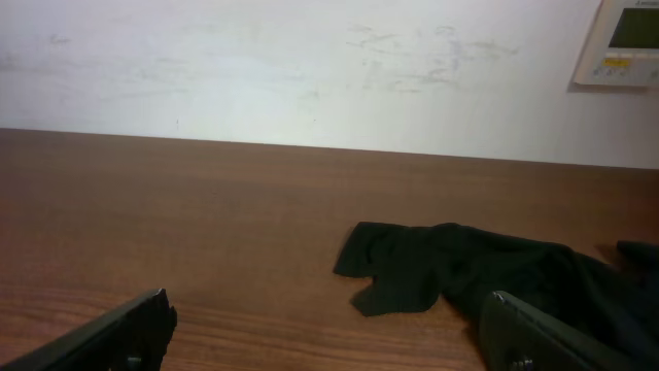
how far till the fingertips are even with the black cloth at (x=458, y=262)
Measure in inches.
8.1 inches
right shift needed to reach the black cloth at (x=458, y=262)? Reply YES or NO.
YES
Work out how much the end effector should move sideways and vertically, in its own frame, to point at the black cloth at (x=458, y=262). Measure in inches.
right: 5.2 inches, down: 5.6 inches
